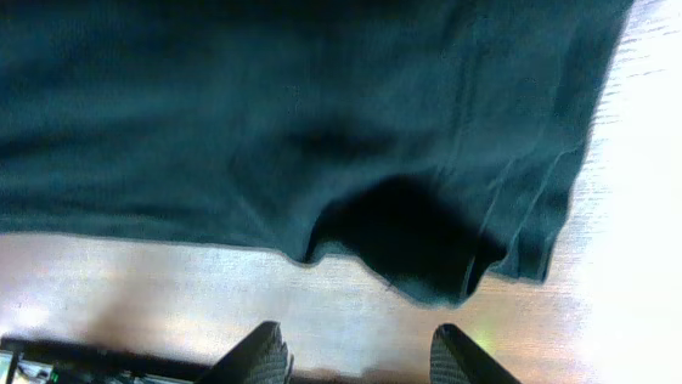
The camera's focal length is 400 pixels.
How far into the scene is the spot at (261, 128), counting from the camera? Answer in metres. Use a full sentence.
The photo places the spot at (261, 128) at a depth of 0.150 m.
Can you estimate how far the spot at (395, 106) is from the spot at (365, 221)? Answer in metres. Use a full sentence.
The 3D distance between the spot at (365, 221) and the spot at (395, 106) comes to 0.049 m.
Let me check the distance from the spot at (261, 128) to the spot at (478, 12). Answer in metres. Use a full sentence.
The direct distance between the spot at (261, 128) and the spot at (478, 12) works out to 0.085 m.
